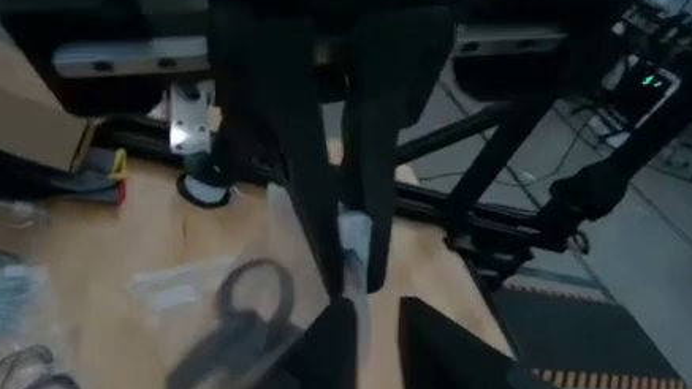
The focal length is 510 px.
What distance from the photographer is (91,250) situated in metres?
0.482

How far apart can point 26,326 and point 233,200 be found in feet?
0.960

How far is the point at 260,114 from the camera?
0.158 m

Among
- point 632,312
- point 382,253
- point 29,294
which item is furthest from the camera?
point 632,312

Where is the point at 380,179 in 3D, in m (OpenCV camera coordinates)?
(0.010, -0.004, 0.152)

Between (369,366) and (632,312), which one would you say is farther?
(632,312)

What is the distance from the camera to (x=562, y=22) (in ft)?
0.615

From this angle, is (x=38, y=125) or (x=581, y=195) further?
(x=581, y=195)

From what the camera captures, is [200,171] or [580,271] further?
[580,271]

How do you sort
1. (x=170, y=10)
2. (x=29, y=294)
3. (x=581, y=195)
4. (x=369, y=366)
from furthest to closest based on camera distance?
(x=581, y=195) > (x=369, y=366) > (x=29, y=294) > (x=170, y=10)

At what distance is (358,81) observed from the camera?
0.161 m

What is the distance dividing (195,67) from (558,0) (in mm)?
122

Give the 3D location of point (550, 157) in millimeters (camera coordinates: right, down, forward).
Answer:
(1532, -275, 3906)

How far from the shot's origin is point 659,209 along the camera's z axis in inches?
163.79

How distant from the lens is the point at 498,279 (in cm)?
93.3

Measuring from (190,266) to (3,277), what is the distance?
0.550 ft

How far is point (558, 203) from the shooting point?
0.927 m

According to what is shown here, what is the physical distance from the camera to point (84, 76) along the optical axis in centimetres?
17.3

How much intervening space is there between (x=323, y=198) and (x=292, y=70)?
40 millimetres

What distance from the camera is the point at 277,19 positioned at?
0.522 feet

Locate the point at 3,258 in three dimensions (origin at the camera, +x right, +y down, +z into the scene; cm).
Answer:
(-29.4, 5.5, 42.7)

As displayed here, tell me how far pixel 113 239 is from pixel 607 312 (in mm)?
2459

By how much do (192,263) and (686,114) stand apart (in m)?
0.695
